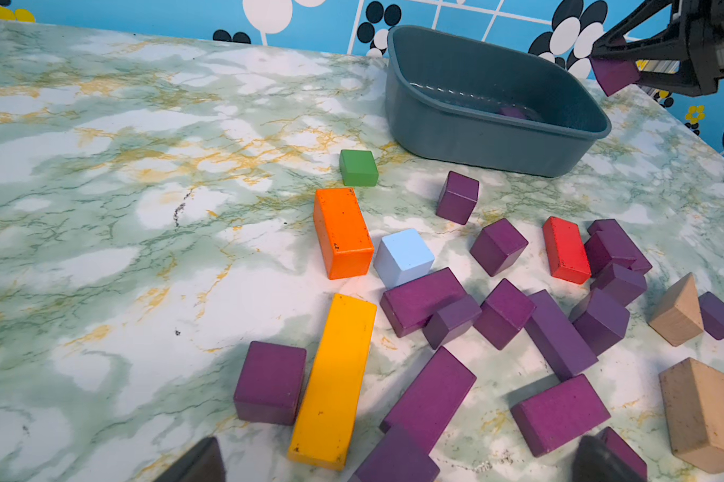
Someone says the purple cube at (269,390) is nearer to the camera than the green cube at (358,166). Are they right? yes
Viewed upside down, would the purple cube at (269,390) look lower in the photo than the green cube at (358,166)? no
